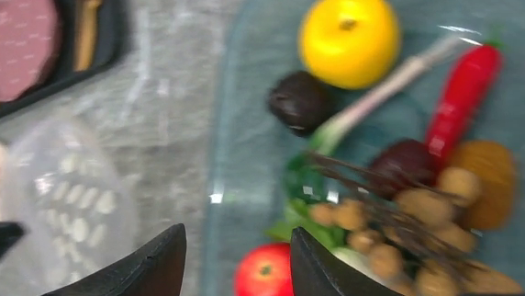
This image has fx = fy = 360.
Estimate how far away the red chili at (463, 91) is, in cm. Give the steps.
True span ≈ 9.2 cm
Edges: (431, 152), (489, 45)
Span in the image = √((489 − 431)² + (152 − 45)²) = 122 px
Distance = focal length × true span / span in the image = 360 × 9.2 / 122 = 27.1 cm
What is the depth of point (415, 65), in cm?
31.1
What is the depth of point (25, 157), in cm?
54.5
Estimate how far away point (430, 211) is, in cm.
21.8
